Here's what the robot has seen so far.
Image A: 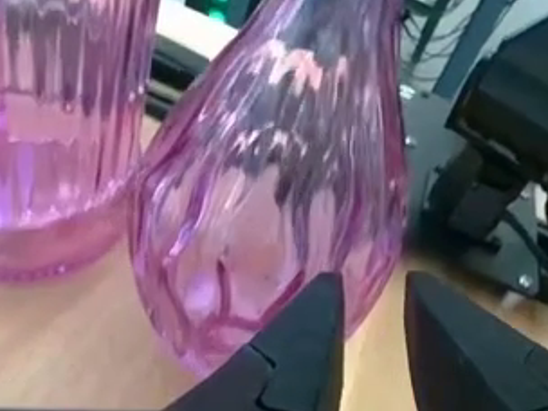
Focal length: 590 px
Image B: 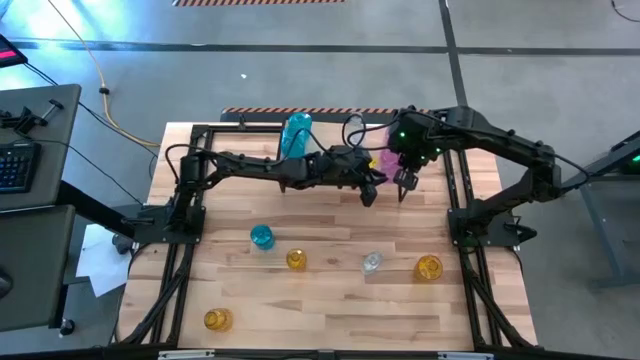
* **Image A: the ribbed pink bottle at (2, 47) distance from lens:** 12 centimeters
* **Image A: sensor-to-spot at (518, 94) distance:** 34 centimeters
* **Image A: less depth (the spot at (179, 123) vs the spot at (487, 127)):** the spot at (179, 123)
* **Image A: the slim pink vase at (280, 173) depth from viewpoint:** 10 centimeters
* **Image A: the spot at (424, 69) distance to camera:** 226 centimeters
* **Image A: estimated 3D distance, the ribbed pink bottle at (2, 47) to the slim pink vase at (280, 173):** 6 centimeters
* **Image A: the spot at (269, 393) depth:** 6 centimeters
